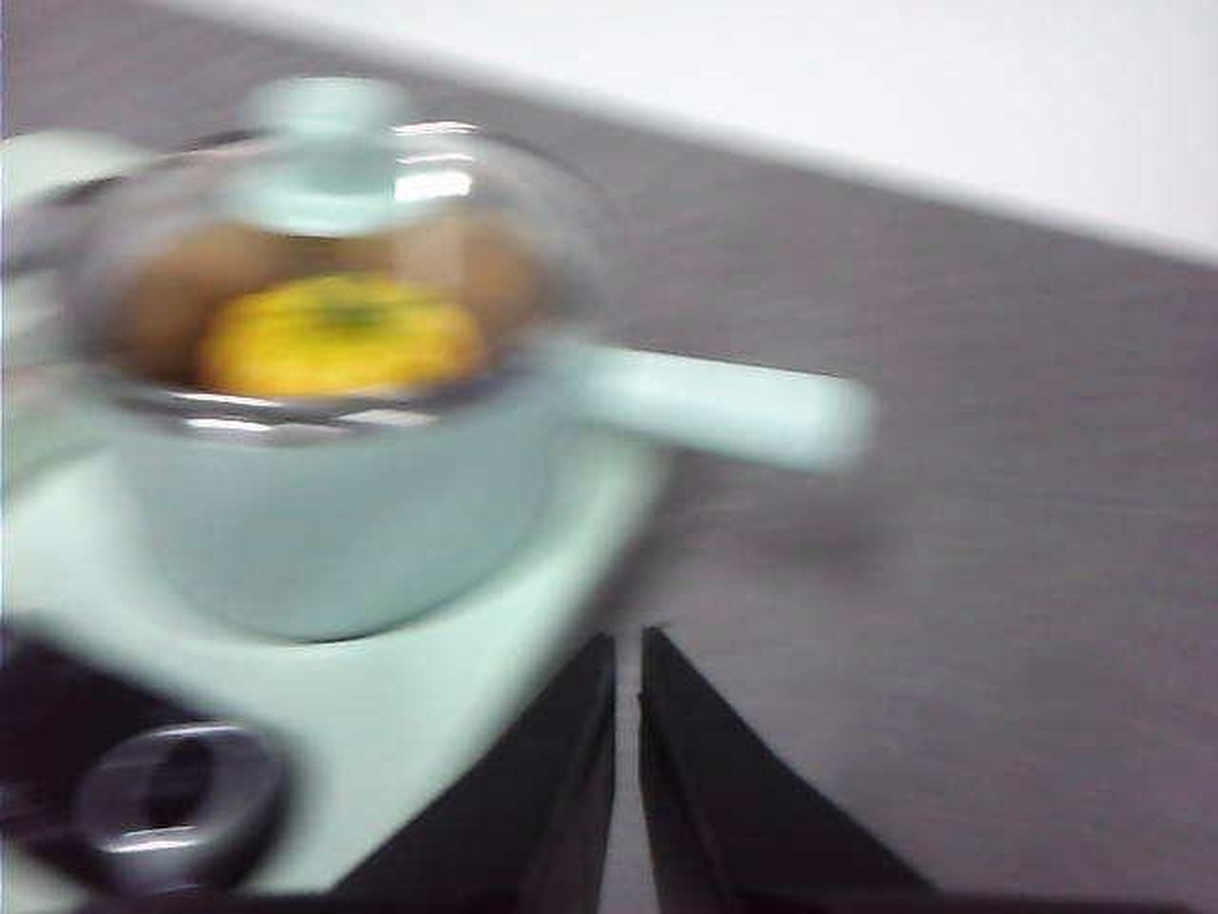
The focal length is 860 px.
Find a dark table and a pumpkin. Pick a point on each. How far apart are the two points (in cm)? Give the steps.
Dark table: pixel (990, 574), depth: about 37.6 cm
Pumpkin: pixel (343, 336), depth: about 28.8 cm
Difference in the image plane: about 27.0 cm
Depth difference = 37.6 - 28.8 = 8.8 cm
Distance = sqrt(difference in the image plane^2 + depth difference^2) = sqrt(27.0^2 + 8.8^2) = 28.4 cm
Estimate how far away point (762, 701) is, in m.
0.319
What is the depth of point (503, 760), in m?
0.086
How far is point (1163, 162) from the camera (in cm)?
58.1
